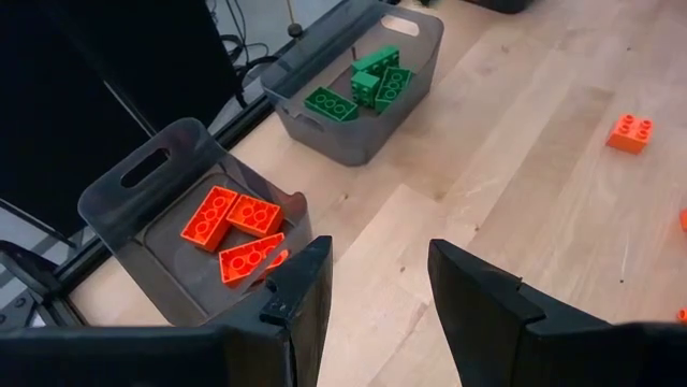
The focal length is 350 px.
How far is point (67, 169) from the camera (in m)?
1.225
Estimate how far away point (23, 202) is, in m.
1.195
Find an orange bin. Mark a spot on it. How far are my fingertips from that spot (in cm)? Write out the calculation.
Where the fingertips would meet: at (378, 258), depth ~ 11.0 cm
Orange bin: at (204, 215), depth ~ 35.4 cm
Ahead = object depth - fingertip depth = 35.4 - 11.0 = 24.4 cm
Right of the fingertips ~ -15.5 cm
Down from the fingertips ~ -0.1 cm
Straight-line distance = sqrt(ahead**2 + right**2 + down**2) = sqrt(24.4**2 + (-15.5)**2 + (-0.1)**2) = 28.9 cm
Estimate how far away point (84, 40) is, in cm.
105.4
